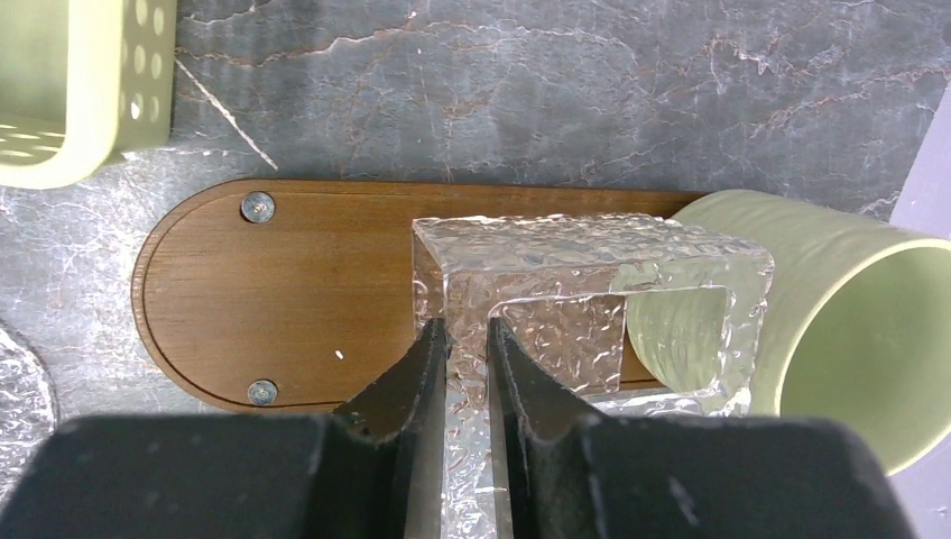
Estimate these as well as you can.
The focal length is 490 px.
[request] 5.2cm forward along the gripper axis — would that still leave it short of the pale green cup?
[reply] no
